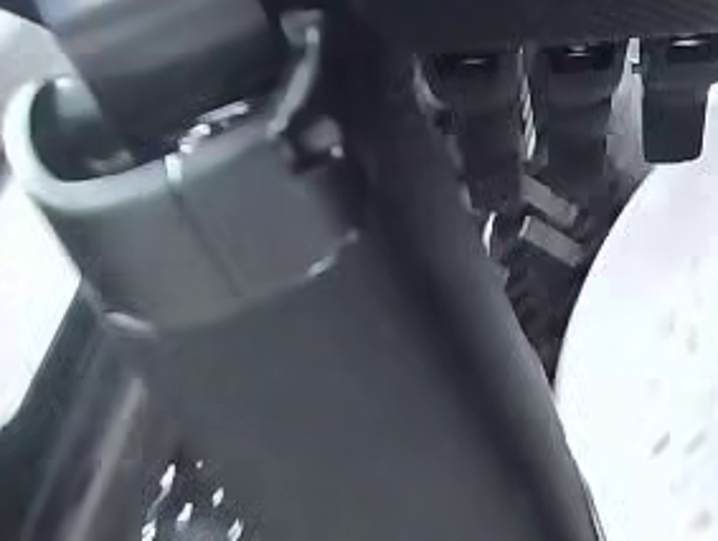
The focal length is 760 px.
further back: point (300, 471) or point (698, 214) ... Point (698, 214).
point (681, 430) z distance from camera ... 22 cm.
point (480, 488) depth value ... 7 cm.
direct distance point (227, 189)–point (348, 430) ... 2 cm.
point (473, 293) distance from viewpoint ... 6 cm.
